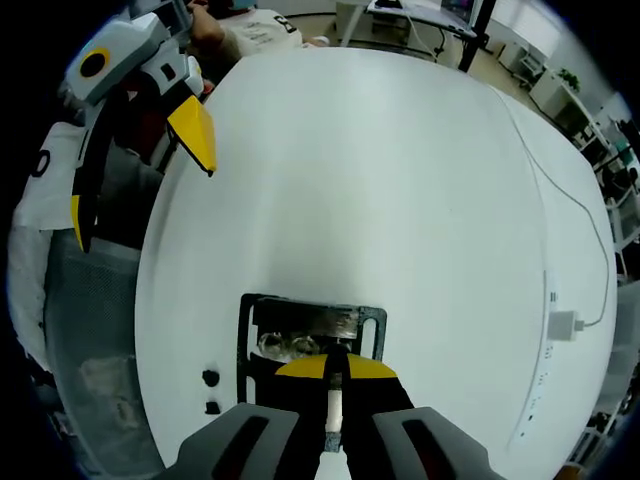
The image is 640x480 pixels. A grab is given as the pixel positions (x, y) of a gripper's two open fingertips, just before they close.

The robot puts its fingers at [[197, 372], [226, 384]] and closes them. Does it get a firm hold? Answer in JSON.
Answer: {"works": true}

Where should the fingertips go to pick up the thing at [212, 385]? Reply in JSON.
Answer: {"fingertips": [[194, 377], [230, 375]]}

